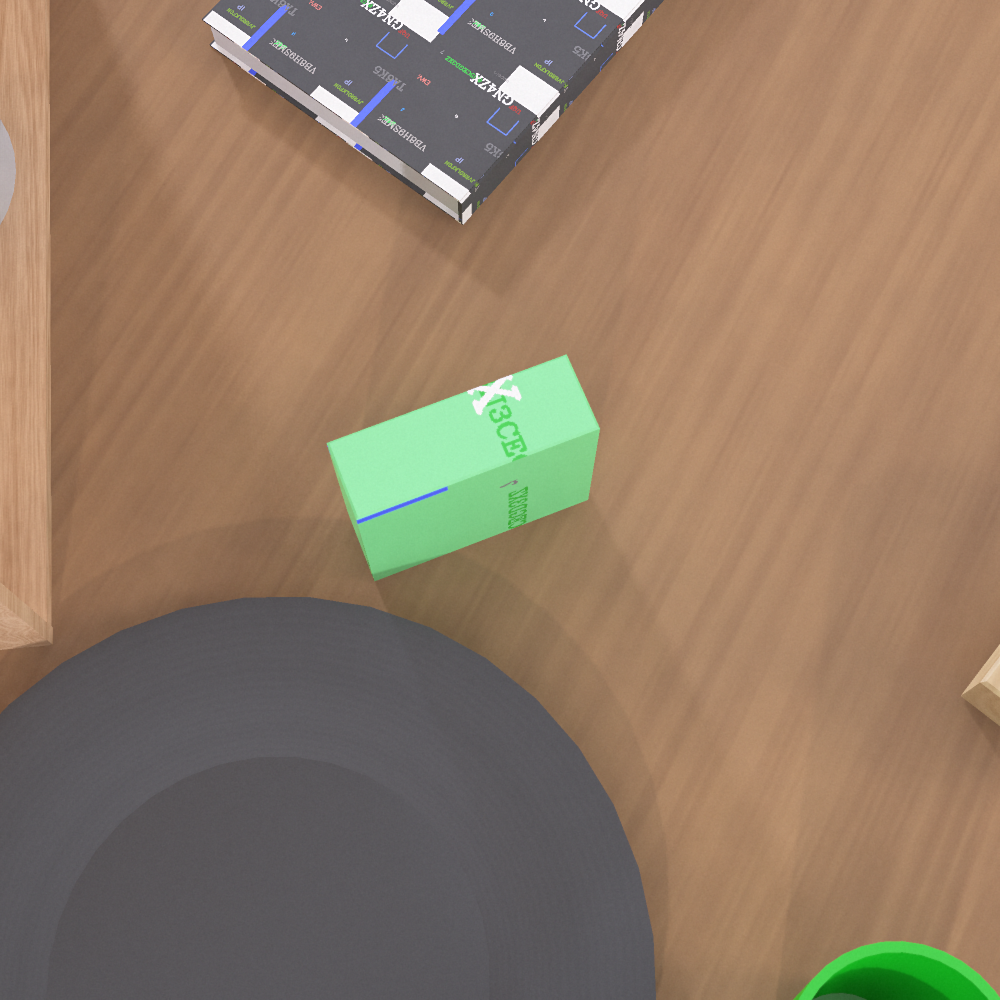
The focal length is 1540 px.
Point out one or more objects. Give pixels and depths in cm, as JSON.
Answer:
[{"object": "box", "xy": [468, 466], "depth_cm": 49.4}]

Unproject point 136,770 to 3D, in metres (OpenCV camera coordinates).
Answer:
(-0.125, 0.093, 0.530)

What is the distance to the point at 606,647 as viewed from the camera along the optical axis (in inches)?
21.68

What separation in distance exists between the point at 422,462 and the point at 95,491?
146 mm

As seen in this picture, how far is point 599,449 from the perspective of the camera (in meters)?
0.57

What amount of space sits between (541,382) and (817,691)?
0.497 feet

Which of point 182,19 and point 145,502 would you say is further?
point 182,19

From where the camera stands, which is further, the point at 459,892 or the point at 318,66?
the point at 318,66

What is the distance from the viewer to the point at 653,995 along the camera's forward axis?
1.630ft

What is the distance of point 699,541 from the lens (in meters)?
0.56

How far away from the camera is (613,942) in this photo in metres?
0.50

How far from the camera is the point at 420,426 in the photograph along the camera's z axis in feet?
1.63

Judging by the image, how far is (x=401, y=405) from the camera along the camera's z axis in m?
0.58

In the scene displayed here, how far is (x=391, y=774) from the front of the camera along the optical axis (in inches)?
20.91

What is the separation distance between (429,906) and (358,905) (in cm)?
2.4

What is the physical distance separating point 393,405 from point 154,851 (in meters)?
0.18

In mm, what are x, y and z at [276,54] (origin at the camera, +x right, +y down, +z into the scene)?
(-88, -176, 608)

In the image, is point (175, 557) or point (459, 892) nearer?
point (459, 892)
